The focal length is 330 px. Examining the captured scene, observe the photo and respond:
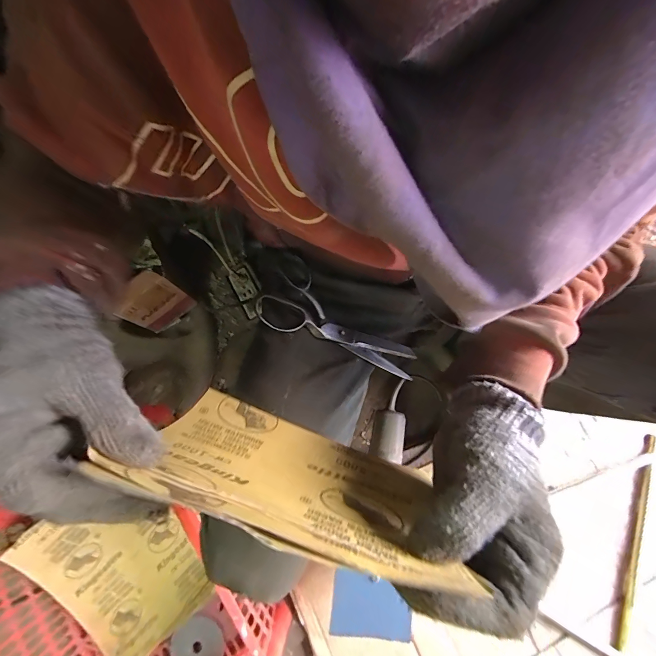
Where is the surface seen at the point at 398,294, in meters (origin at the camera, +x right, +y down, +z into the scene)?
(0.085, -0.041, 0.401)

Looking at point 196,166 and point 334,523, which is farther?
point 196,166

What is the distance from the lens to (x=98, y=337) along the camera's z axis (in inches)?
8.68

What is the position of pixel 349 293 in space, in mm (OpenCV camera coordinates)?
(27, -45, 424)

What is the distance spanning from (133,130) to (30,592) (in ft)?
2.263

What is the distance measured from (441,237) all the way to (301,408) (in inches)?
10.58

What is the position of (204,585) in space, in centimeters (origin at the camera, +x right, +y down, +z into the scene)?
(-19.5, 40.6, 52.4)

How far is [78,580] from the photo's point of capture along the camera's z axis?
54.1cm

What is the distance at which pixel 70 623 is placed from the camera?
1.728ft

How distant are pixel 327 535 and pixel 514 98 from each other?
215 mm

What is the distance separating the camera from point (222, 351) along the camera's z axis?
68.5 cm

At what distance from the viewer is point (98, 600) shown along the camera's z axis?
53.9cm

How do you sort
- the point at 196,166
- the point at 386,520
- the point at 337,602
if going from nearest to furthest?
the point at 386,520, the point at 196,166, the point at 337,602

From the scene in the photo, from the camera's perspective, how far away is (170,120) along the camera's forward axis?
259 mm

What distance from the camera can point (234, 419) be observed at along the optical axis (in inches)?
12.50

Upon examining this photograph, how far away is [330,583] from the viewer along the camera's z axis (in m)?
0.572

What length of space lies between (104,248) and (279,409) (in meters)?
0.212

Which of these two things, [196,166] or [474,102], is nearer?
[474,102]

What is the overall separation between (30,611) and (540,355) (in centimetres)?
77.0

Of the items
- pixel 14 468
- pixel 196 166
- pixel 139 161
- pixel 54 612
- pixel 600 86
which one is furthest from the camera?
pixel 54 612

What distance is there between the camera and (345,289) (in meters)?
0.424

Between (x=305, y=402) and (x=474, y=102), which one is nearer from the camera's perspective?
(x=474, y=102)

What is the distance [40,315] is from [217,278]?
0.538 metres
